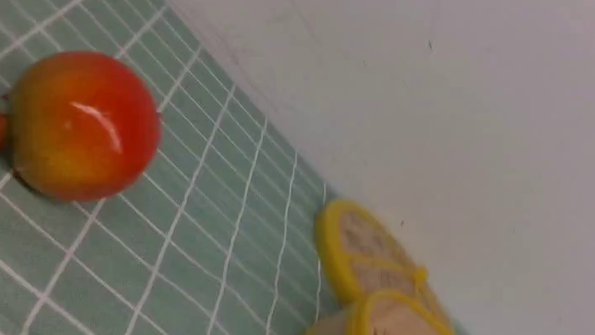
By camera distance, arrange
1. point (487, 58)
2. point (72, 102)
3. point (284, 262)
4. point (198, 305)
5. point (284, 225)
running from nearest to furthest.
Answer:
point (72, 102) < point (198, 305) < point (284, 262) < point (284, 225) < point (487, 58)

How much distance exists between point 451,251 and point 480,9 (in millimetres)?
267

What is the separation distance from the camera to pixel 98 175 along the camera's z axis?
39.6cm

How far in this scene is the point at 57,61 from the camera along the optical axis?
0.390 meters

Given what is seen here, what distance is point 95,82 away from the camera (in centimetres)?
38.9

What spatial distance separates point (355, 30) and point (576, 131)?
23.7 cm

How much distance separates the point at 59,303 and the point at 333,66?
42.3 cm

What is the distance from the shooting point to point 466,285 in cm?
82.9

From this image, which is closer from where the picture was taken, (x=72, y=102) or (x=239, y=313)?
(x=72, y=102)

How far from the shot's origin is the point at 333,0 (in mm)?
707

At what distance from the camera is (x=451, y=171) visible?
763 millimetres

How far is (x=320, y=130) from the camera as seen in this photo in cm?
76.4

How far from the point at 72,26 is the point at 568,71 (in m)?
0.432

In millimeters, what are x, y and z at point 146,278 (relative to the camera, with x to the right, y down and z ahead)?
(-86, 64, 440)

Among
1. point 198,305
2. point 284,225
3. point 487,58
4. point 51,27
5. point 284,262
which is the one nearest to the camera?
point 198,305

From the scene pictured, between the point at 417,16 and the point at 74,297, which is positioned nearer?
the point at 74,297

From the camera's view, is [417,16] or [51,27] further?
[417,16]

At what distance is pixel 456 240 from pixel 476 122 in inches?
5.56

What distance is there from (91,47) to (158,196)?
12.5cm

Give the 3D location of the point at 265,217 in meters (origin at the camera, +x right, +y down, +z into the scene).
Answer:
(-0.026, 0.042, 0.630)

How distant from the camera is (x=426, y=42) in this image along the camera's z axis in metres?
0.707

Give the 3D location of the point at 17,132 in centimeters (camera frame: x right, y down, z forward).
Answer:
(-13.4, -1.6, 38.6)

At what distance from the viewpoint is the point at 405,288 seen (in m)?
0.707
